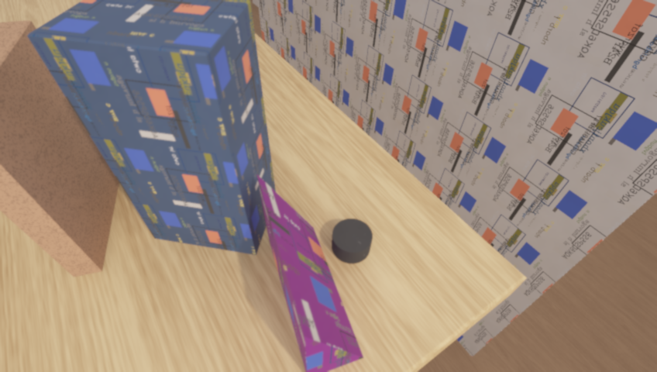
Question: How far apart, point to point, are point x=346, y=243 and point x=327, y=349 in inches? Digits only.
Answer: 3.2

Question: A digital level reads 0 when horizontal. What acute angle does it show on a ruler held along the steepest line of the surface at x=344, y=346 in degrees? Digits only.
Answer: 64

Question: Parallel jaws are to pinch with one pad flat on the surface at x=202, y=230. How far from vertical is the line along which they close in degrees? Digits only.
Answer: 90

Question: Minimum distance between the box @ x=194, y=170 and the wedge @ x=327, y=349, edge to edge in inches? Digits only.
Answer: 0.2

